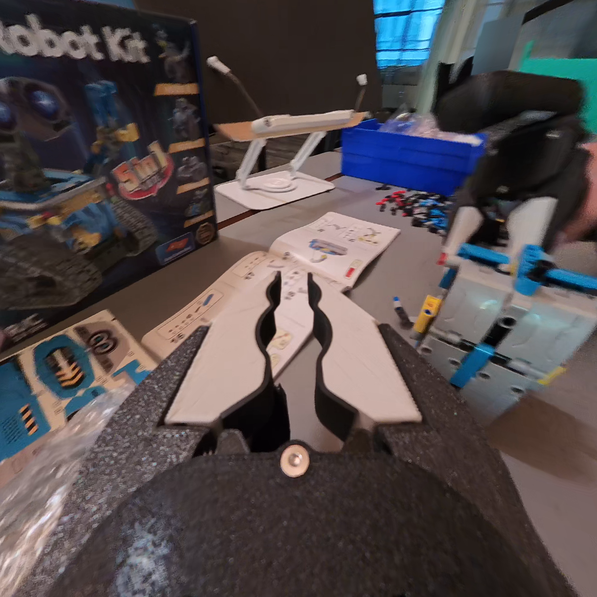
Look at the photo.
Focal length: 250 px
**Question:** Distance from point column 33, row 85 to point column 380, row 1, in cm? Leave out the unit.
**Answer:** 736.7

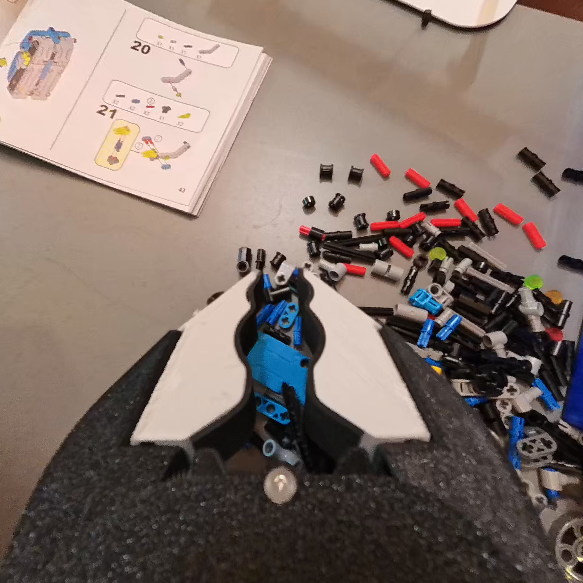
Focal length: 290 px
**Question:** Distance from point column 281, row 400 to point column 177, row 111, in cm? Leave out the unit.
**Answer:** 19.6

